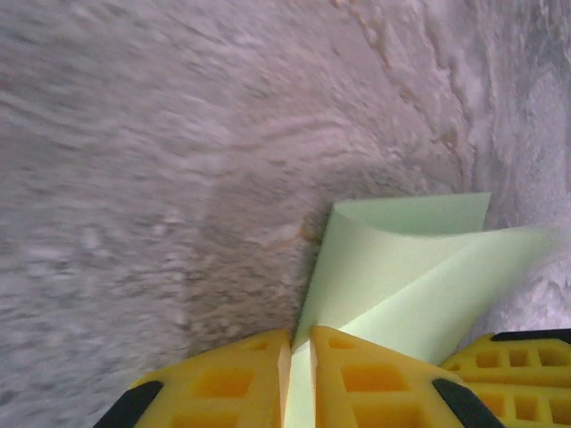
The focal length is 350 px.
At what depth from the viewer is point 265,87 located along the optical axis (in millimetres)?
69

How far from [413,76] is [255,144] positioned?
0.172ft

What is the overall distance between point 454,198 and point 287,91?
82 millimetres

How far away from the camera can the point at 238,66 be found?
65mm

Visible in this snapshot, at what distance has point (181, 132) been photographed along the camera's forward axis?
0.203 feet

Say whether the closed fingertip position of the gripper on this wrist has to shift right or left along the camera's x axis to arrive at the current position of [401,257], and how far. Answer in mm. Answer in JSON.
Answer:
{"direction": "right", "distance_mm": 35}

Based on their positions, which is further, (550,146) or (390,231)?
(550,146)

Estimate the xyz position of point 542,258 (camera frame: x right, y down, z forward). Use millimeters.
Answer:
(155, 27, 212)

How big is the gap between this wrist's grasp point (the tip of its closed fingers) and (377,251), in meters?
0.04

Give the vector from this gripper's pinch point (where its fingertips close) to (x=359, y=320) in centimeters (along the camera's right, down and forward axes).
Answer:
(2.0, -0.2, 1.7)

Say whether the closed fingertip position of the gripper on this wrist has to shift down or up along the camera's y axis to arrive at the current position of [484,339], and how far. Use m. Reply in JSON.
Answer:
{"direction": "down", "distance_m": 0.024}

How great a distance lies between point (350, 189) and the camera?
3.62 inches

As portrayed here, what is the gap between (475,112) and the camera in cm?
11.9

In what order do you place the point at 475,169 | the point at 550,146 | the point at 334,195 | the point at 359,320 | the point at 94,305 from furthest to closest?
the point at 550,146
the point at 475,169
the point at 359,320
the point at 334,195
the point at 94,305

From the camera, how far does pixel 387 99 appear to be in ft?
0.30

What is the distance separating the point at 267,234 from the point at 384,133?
0.141 ft

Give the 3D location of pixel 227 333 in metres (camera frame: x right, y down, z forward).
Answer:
(-0.014, 0.027, 0.080)

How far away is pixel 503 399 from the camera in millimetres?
128

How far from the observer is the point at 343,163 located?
0.09 meters

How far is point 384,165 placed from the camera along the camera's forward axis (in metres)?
0.10

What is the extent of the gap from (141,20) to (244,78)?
0.02 meters

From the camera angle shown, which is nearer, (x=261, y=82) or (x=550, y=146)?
(x=261, y=82)

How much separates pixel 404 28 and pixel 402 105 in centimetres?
1.9

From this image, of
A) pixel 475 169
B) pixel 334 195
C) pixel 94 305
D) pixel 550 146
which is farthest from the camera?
pixel 550 146

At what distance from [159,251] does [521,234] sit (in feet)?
0.59

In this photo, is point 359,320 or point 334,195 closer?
point 334,195

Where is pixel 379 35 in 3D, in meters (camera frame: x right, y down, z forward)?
(0.022, -0.043, 0.084)
